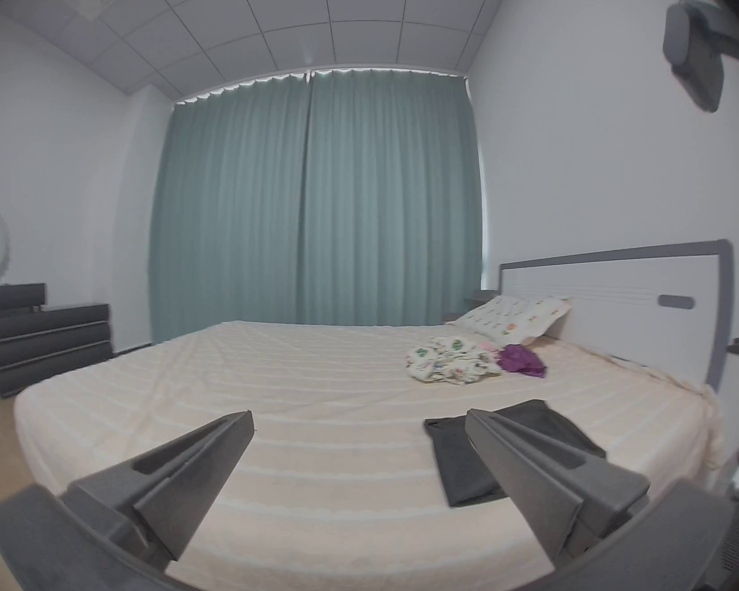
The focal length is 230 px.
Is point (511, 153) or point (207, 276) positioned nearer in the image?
point (511, 153)

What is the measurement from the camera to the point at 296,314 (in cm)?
190.2

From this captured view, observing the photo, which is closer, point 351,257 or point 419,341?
point 419,341

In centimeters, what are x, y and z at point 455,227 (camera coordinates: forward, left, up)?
(193.7, -75.5, 59.2)

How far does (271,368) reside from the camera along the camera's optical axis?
28.57 inches

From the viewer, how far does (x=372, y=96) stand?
183.7 centimetres

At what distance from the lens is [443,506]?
0.791ft

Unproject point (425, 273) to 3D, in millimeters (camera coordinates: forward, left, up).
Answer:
(1956, -474, 185)

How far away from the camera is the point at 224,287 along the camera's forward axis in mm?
1873

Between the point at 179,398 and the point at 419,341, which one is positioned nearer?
the point at 179,398

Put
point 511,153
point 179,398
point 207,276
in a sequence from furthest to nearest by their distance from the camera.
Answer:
point 207,276 > point 511,153 > point 179,398

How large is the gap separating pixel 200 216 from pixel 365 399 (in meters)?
2.270

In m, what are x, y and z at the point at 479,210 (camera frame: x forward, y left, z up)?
(1.932, -0.990, 0.768)

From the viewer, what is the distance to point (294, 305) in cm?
188.6

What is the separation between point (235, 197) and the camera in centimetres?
183.2

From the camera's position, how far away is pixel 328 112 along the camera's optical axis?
1826 mm

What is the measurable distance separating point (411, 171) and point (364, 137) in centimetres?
53.4

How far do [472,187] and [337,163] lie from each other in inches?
48.03

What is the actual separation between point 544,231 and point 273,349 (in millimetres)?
1582

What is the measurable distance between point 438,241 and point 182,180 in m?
2.573

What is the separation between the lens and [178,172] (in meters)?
1.786

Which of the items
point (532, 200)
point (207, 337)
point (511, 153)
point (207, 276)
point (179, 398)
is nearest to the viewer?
point (179, 398)

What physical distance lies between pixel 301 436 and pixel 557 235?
4.799 feet
